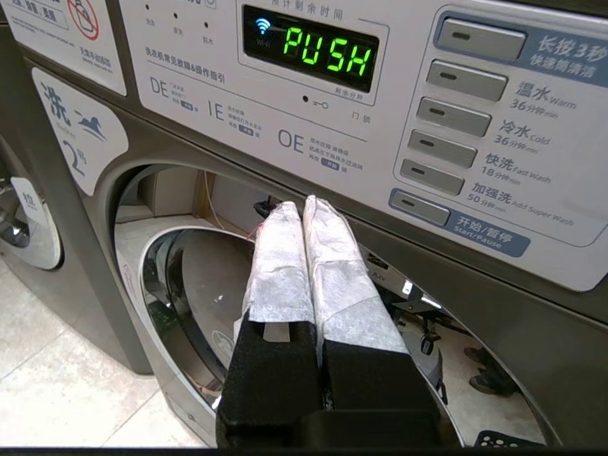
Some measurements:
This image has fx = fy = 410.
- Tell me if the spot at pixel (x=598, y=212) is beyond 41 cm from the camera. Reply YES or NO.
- NO.
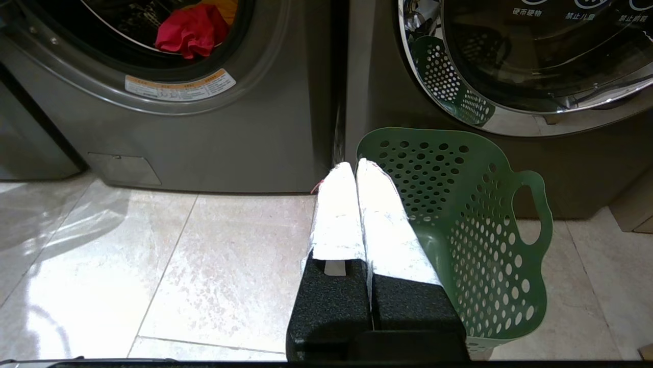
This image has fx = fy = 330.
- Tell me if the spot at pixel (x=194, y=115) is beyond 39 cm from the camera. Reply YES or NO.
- YES.
